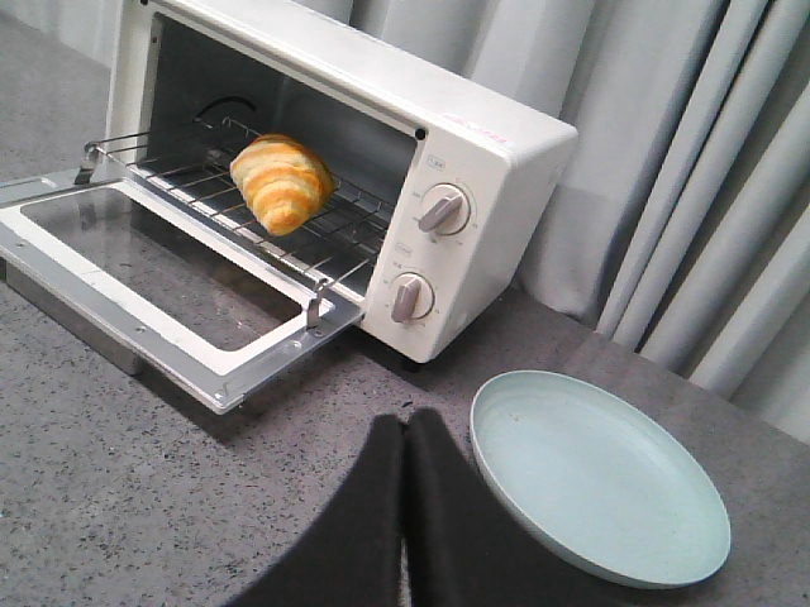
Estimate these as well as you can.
Input: If the camera had to face the plate at pixel 600,483 squarely, which way would it rotate, left or right?
Output: right
Input: Suppose you trimmed away the right half of the picture. Would most of the plate at pixel 600,483 remain?
Output: no
